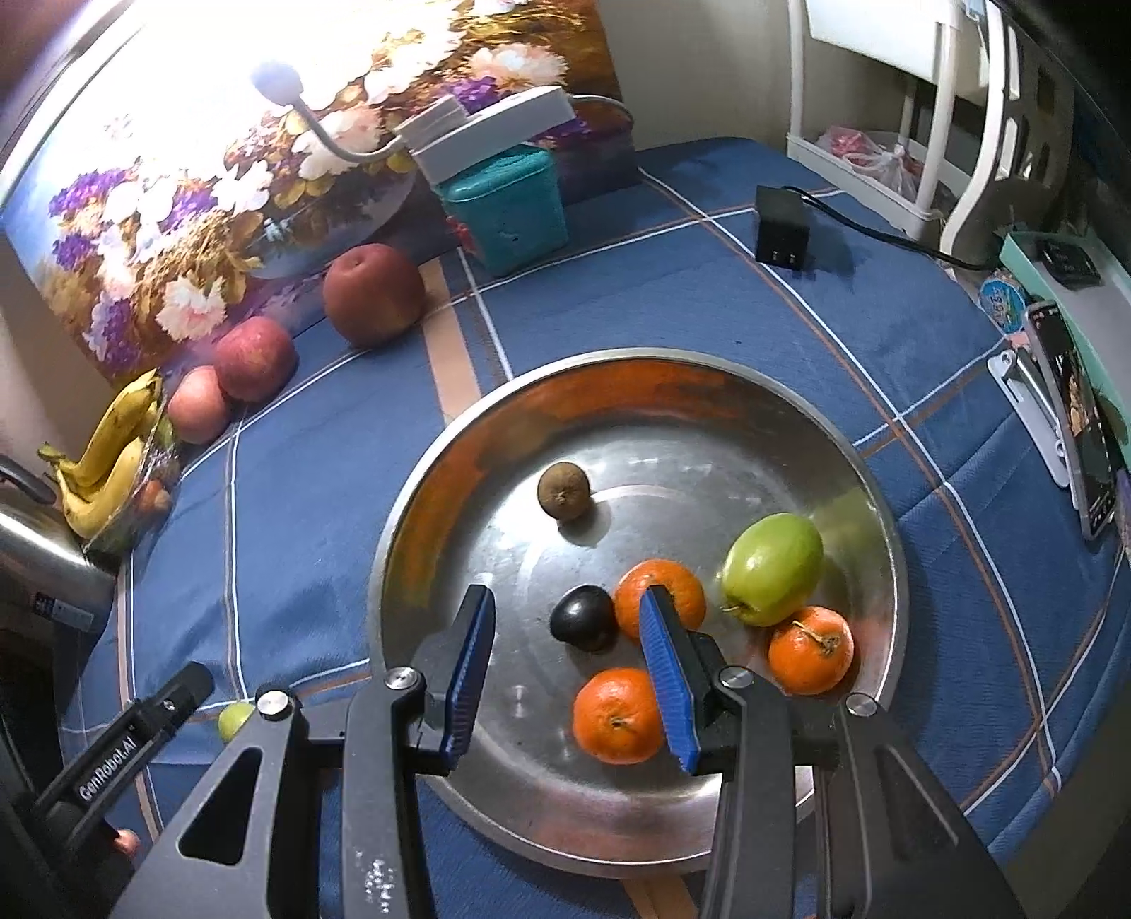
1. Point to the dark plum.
column 584, row 617
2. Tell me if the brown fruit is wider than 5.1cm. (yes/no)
No.
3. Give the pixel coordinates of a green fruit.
column 772, row 568
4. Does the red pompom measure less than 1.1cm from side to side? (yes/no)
I don't see any red pompom in this image.
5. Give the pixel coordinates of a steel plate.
column 831, row 438
